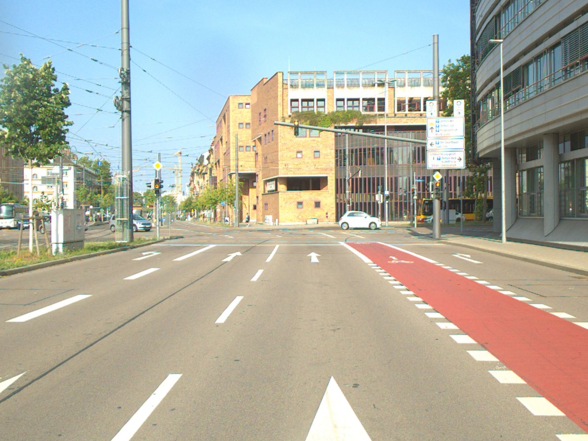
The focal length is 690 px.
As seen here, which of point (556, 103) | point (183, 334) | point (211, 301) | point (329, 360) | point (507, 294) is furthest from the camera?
point (556, 103)

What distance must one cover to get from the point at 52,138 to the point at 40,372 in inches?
616

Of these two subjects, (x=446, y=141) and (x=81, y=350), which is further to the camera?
(x=446, y=141)

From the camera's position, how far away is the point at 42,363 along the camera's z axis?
7.02 m

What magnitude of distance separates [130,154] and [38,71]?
10.5m

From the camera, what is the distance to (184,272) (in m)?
17.5

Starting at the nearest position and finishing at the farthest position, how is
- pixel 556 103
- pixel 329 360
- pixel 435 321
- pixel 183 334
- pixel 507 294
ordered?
pixel 329 360, pixel 183 334, pixel 435 321, pixel 507 294, pixel 556 103

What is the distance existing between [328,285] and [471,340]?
6403mm

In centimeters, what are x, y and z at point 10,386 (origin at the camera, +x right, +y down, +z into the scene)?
(-249, 139, 620)

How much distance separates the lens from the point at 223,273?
17.2 m

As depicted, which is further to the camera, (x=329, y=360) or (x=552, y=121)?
(x=552, y=121)

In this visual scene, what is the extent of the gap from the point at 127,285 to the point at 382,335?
7.32 m

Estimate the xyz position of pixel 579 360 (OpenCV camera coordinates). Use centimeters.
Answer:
(303, 142, 714)

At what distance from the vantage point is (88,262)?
20462 millimetres

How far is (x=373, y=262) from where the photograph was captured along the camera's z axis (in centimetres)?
2118

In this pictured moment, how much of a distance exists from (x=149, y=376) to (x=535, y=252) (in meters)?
19.1

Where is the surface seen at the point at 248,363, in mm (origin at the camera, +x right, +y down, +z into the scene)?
(-467, 1389, 7037)

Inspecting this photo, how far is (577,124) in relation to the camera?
2454 cm

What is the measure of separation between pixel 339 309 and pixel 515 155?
3037 centimetres

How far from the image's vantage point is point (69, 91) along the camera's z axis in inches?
852

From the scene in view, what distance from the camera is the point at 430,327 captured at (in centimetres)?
926

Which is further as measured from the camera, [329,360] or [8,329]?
[8,329]

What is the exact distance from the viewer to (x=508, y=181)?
1298 inches
